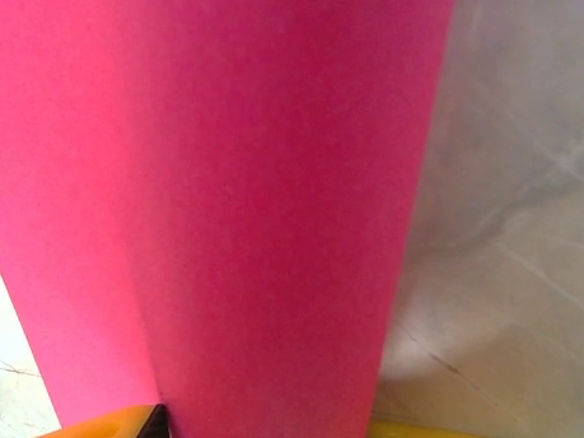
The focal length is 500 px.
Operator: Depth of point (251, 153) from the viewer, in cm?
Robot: Approximately 5.2 centimetres.
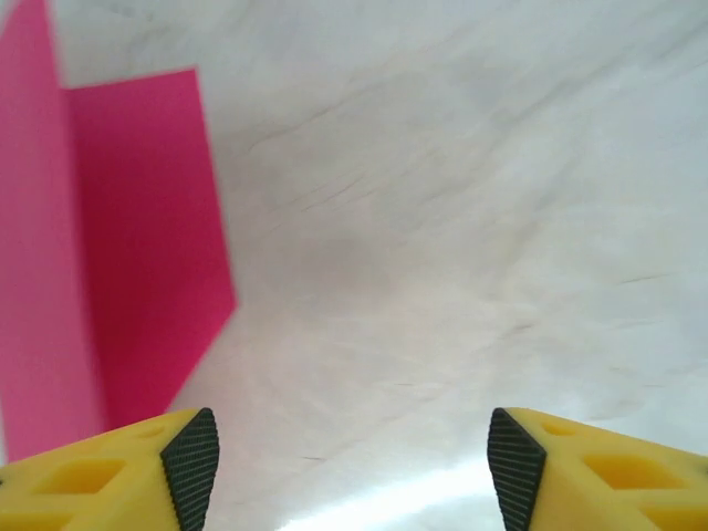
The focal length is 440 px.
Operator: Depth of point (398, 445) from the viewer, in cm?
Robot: Approximately 17.2 centimetres.
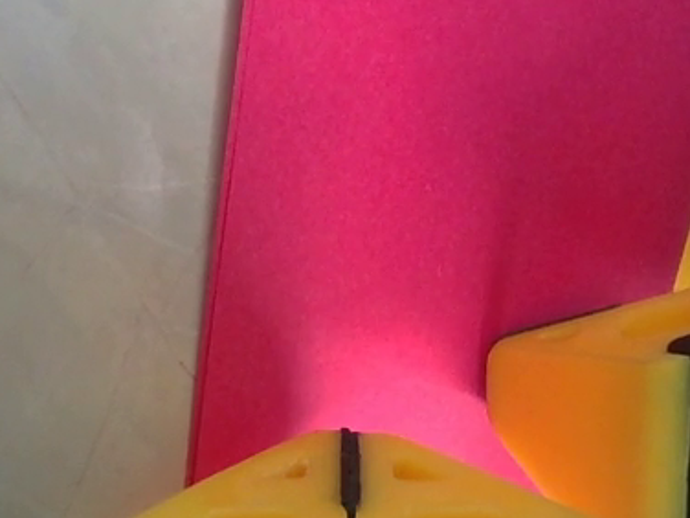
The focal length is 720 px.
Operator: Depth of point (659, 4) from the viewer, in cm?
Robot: Approximately 10.2 centimetres.
